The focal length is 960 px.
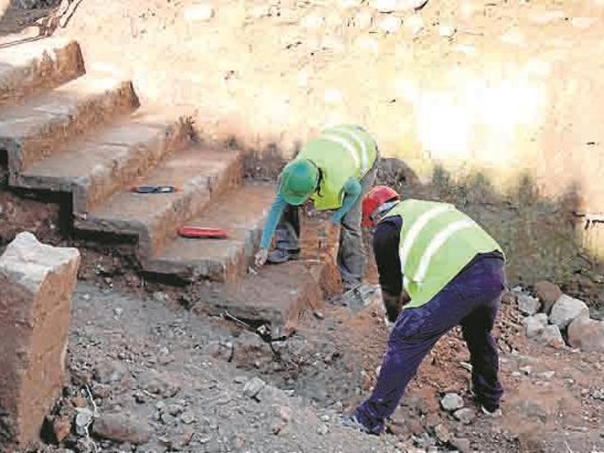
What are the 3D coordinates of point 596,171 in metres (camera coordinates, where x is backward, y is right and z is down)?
(-6.11, 1.86, -0.35)

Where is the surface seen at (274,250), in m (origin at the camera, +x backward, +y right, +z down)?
(-5.94, -0.17, 0.15)

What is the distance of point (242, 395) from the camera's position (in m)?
4.20

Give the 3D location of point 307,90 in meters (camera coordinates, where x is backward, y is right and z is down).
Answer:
(-6.47, 0.04, -0.92)

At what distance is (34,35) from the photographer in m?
6.79

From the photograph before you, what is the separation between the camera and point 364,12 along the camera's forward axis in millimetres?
6288

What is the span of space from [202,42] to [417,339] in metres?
3.07

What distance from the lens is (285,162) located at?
658cm

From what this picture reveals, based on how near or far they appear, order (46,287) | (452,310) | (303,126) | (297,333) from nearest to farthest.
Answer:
(46,287)
(452,310)
(297,333)
(303,126)

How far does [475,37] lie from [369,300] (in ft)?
6.01

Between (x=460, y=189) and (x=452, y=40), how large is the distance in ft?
3.17

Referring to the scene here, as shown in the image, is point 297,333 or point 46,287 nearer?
point 46,287

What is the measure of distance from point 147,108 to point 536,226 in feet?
9.05

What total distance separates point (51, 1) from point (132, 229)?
2.98m

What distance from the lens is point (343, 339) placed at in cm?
537

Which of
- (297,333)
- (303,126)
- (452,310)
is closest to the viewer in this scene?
(452,310)

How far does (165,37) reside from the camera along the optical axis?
21.7 feet

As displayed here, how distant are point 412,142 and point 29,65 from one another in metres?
2.54

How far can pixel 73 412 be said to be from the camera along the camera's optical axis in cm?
382

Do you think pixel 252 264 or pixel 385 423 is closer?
pixel 385 423

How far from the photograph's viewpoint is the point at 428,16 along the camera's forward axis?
244 inches

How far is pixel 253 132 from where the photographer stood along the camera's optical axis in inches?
259
